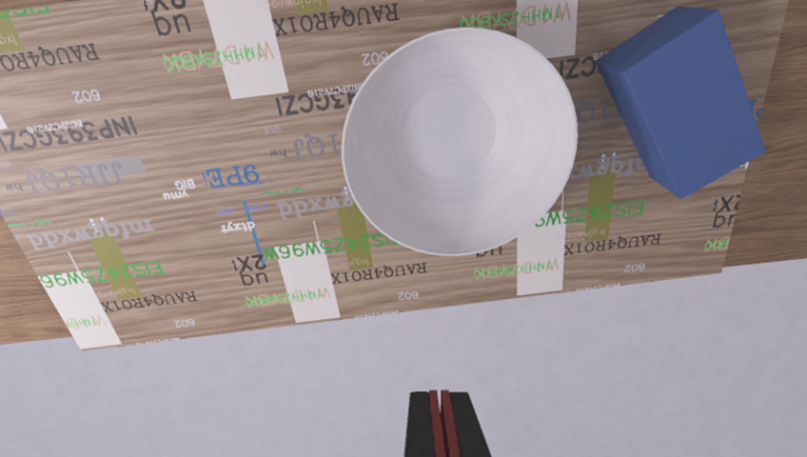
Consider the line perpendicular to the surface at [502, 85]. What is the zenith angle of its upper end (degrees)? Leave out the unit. 36
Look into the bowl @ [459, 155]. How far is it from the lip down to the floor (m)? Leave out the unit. 0.049
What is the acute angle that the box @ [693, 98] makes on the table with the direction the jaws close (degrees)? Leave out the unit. 55
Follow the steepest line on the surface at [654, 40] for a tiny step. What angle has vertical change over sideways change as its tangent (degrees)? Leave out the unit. 90
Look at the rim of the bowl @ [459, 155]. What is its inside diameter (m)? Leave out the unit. 0.158
